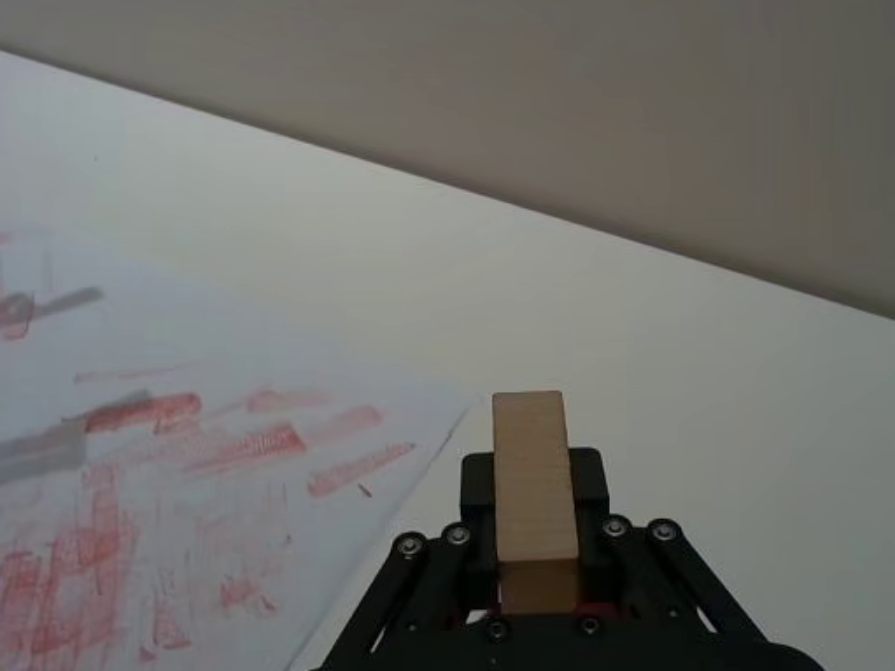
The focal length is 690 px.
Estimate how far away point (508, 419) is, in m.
0.161
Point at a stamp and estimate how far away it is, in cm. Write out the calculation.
Location: (533, 494)
Endpoints: (495, 505), (574, 500)
Span in pixels = √((574 − 495)² + (505 − 500)²) = 79 px
Actual span ≈ 1.7 cm
Depth = focal length × actual span ÷ span in pixels = 690 × 1.7 ÷ 79 = 14.8 cm
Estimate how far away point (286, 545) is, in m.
0.228
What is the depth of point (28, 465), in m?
0.246
